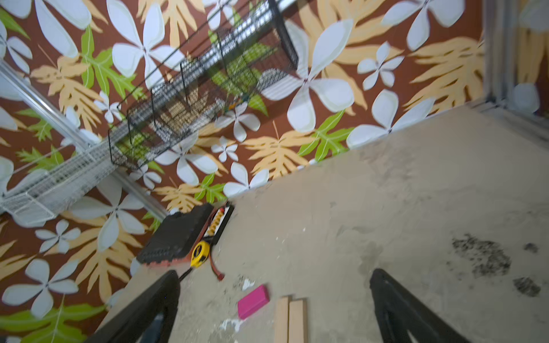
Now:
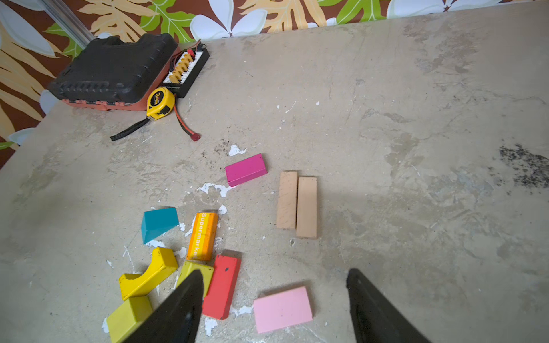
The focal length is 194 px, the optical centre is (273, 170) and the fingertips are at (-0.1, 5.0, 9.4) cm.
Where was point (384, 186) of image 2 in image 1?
[360, 298]
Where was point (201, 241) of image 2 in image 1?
out of view
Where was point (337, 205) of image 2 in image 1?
[323, 325]
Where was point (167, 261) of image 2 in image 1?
out of view
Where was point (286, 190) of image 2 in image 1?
[280, 318]
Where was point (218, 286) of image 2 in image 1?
out of view
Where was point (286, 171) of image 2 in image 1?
[282, 297]
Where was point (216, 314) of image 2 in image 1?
out of view
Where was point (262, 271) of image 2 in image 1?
out of view
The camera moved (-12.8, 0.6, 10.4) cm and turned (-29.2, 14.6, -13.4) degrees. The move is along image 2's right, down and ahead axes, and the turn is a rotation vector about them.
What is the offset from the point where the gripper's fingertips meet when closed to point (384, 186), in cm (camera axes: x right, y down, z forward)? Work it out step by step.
Match in image 1: (360, 298)
Lens distortion: small
Without the rotation = (360, 298) rotated by (29.2, -14.6, 13.4) degrees = (281, 189)
Shift in x = 281 − 384 = -103 px
Pixels from centre = 281 − 273 = 8 px
Depth = (focal length × move right − pixels from centre × move ahead) / shift = (194 × (-12.8) − 8 × 10.4) / (-103) = (-2483.2 − 83.2) / (-103) = -2566.4 / (-103) = 24.9 cm
Right of the camera ≈ 14.2 cm
Down from the camera ≈ 1.9 cm
Offset = (right, down, depth) − fingertips = (14.2, 1.9, 24.9) − (-0.1, 5.0, 9.4) = (14.3, -3.1, 15.5) cm
Between the fingers? no
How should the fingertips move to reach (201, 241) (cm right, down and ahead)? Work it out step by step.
Match in image 1: out of view, so can't triangulate
Depth ≈ 25.6 cm
Right of the camera ≈ -9.6 cm
Down from the camera ≈ 8.8 cm
Offset = (right, down, depth) − fingertips = (-9.6, 8.8, 25.6) − (-0.1, 5.0, 9.4) = (-9.5, 3.8, 16.2) cm
Between the fingers? no
